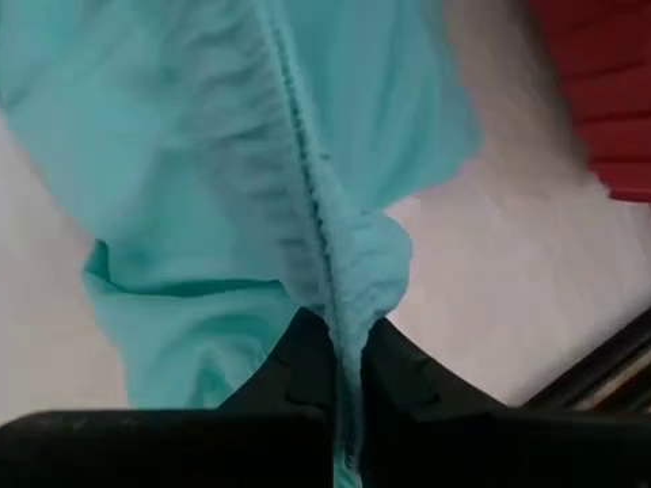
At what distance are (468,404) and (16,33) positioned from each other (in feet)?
0.88

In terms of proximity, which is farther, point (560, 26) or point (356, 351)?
point (560, 26)

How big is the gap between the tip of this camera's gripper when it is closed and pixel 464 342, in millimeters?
277

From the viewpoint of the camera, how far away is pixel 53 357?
0.25 metres

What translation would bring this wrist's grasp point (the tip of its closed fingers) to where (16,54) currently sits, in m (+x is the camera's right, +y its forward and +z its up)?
(-0.162, 0.105, 0.117)

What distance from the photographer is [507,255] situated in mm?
361

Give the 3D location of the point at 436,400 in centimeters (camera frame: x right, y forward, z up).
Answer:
(1.5, 6.2, -2.2)

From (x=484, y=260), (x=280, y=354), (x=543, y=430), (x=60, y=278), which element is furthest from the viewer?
(x=484, y=260)

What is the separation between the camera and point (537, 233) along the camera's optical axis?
36.9cm

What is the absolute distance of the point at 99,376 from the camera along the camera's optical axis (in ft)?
0.87

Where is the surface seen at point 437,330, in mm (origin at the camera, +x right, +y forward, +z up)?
(86, 347, -67)

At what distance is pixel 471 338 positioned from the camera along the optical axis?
1.179ft

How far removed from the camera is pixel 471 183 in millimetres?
341

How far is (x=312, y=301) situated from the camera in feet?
0.34

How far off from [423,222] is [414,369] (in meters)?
0.27

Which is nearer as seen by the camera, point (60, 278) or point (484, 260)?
point (60, 278)

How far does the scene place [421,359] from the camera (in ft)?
0.24

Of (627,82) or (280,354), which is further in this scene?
(627,82)

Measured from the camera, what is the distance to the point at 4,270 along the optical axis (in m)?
0.24

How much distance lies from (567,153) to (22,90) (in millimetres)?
385

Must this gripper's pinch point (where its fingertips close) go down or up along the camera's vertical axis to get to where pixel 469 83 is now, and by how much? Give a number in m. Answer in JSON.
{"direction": "up", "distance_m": 0.136}

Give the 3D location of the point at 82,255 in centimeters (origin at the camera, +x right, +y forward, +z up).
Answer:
(-14.6, 25.2, -0.7)

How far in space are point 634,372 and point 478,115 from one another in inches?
10.78

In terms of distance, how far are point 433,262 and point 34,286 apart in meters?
0.27

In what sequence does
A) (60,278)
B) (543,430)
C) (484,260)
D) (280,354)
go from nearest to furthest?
(543,430) → (280,354) → (60,278) → (484,260)

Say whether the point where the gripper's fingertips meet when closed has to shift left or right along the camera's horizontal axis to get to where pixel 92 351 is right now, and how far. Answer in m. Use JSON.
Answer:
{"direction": "left", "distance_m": 0.146}

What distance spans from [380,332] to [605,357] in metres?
0.40
